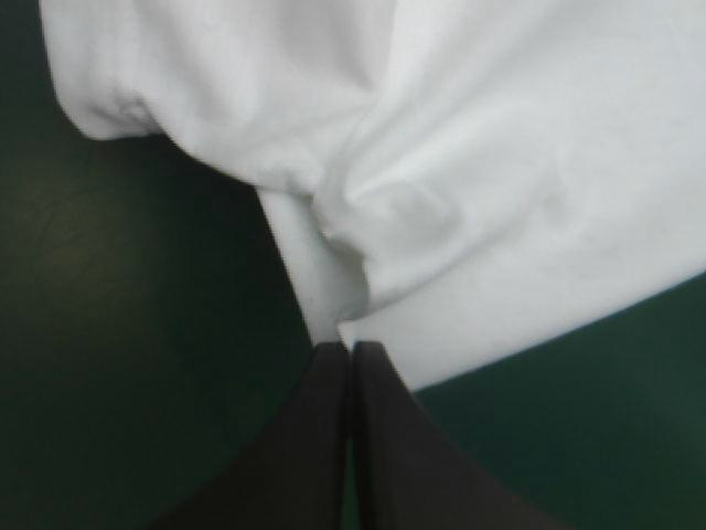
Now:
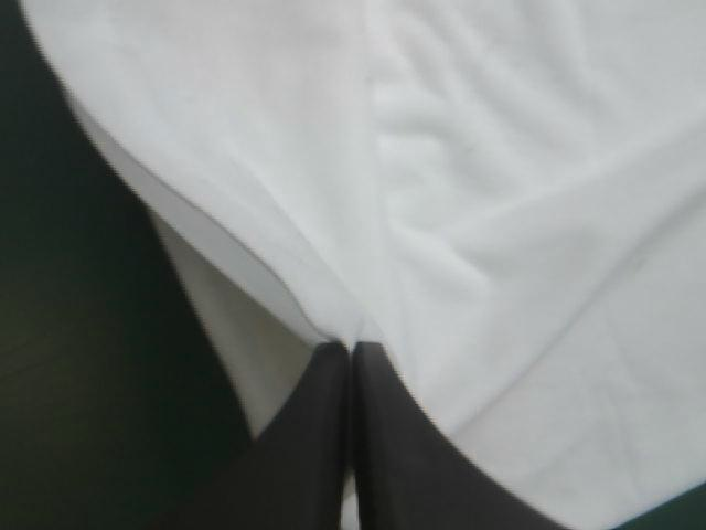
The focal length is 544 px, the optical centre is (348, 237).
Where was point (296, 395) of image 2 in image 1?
on the gripper
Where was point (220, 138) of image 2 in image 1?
out of view
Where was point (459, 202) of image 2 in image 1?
out of view
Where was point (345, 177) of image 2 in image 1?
out of view
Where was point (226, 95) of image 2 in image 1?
out of view
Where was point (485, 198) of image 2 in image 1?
out of view
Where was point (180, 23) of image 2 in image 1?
out of view
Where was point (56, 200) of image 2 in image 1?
out of view
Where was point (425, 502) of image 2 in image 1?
on the gripper
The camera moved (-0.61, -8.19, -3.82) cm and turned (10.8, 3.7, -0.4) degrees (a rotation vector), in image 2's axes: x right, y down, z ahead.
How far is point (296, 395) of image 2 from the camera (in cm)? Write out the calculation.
Match in image 1: it moves with the camera, so can't triangulate
Depth by eye ≈ 9.2 cm
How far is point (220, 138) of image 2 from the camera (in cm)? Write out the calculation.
Match in image 1: out of view, so can't triangulate
Depth by eye ≈ 17.6 cm
